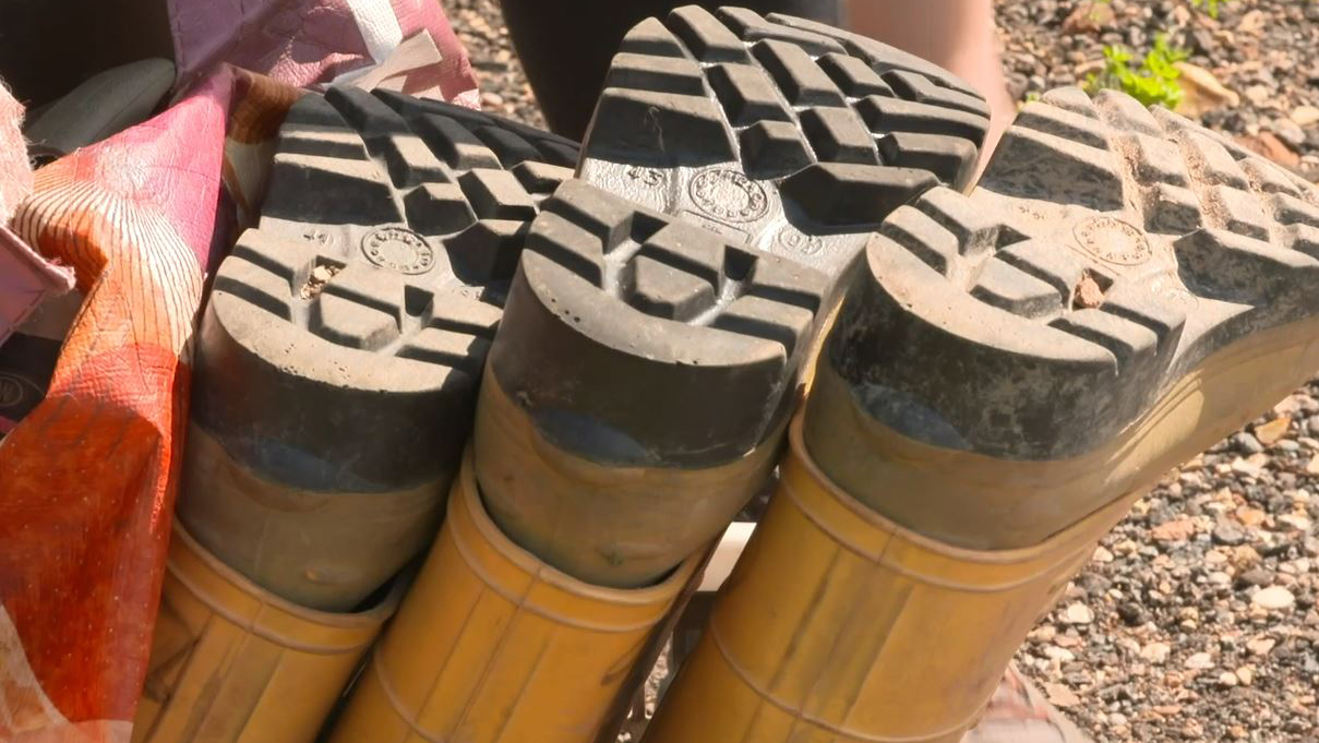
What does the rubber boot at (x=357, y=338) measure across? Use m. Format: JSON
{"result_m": 0.088}
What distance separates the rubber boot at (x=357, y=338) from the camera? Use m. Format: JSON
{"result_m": 0.816}
